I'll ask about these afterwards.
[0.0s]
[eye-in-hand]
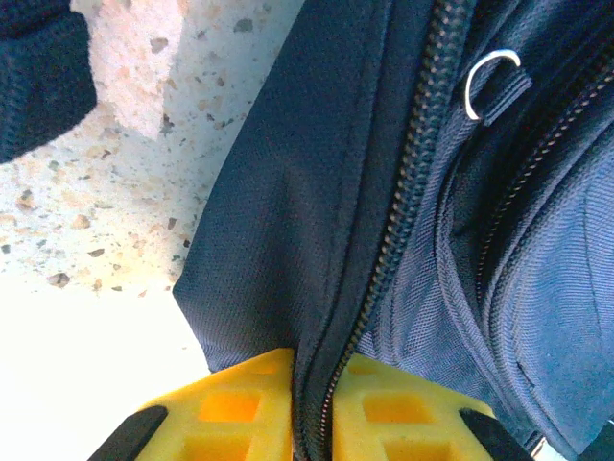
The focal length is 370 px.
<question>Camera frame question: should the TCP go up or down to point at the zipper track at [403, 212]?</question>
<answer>Up.</answer>
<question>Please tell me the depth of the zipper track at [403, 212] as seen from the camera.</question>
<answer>5.6 centimetres.</answer>
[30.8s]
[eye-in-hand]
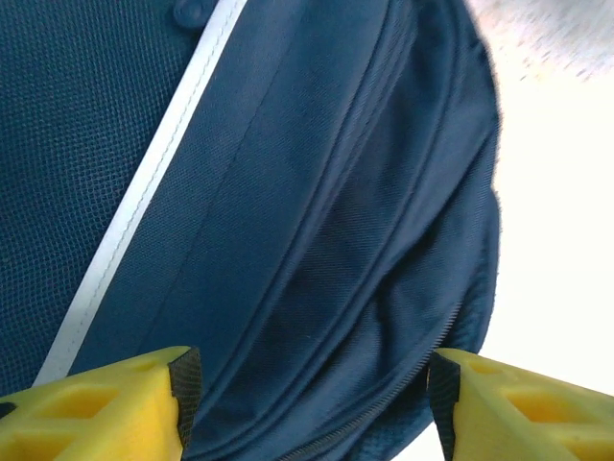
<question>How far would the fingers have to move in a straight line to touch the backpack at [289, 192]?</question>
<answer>6.3 centimetres.</answer>
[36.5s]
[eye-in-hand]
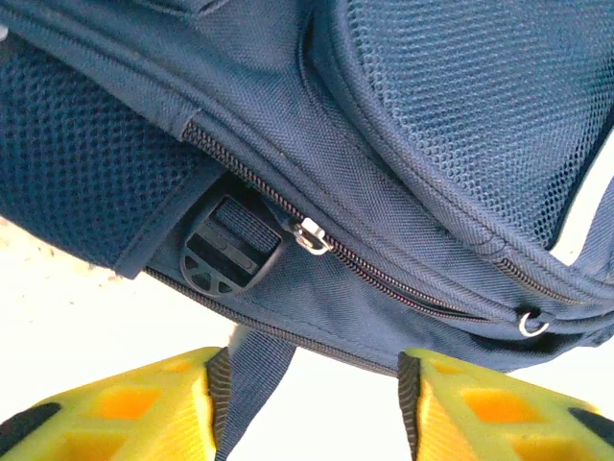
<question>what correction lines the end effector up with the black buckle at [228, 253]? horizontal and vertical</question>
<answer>2.8 centimetres left, 0.9 centimetres up.</answer>
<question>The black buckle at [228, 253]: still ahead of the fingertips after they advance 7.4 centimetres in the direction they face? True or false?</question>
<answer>False.</answer>
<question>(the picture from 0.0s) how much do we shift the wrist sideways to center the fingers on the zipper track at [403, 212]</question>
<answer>1.4 centimetres right.</answer>
